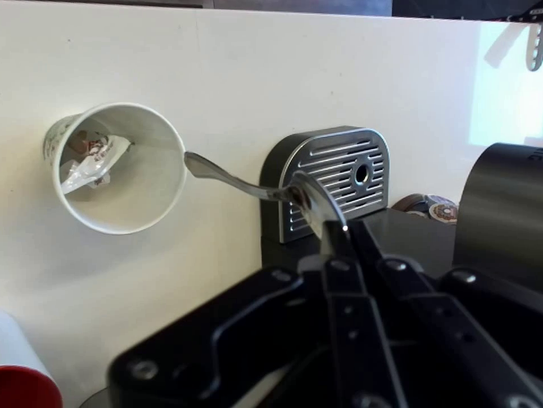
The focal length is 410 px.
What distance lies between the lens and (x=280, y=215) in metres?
0.47

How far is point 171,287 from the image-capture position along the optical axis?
44.8 cm

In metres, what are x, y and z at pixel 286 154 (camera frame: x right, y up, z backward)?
(0.017, 0.056, -0.468)

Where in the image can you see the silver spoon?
(311, 199)

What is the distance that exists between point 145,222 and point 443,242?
0.35 meters

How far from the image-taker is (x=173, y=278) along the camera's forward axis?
447mm

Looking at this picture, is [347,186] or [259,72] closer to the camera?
[259,72]

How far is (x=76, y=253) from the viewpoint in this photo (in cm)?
37.7

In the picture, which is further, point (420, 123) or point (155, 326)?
point (420, 123)

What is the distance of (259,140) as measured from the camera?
47.9 cm

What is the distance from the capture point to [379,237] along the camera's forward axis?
0.51 m

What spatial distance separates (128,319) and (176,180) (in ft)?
0.64

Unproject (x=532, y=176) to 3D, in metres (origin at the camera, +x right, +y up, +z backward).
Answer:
(0.222, 0.023, -0.356)

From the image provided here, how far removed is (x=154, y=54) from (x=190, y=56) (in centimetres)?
3.7

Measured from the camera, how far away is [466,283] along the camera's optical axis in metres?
0.12

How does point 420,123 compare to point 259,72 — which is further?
point 420,123

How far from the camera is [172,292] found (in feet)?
1.48

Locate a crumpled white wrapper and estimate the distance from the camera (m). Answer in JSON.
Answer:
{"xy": [97, 164], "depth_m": 0.273}

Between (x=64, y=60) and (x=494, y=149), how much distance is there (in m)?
0.39
